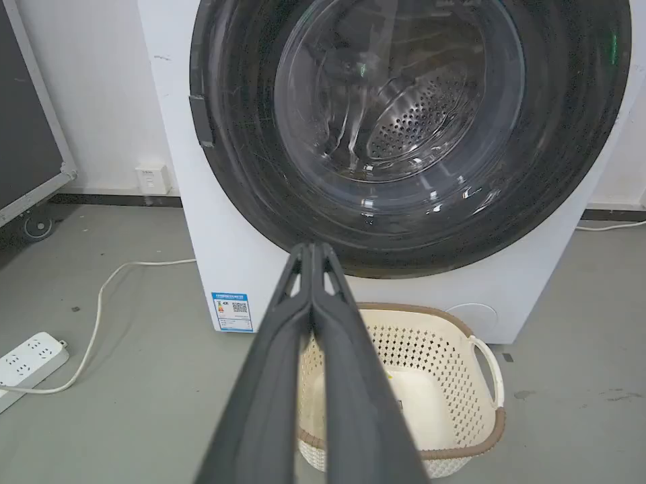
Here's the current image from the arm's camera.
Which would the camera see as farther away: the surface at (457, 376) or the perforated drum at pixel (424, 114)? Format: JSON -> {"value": "surface at (457, 376)"}
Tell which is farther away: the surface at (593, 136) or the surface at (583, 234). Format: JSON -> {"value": "surface at (583, 234)"}
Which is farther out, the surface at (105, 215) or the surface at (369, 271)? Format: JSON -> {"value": "surface at (105, 215)"}
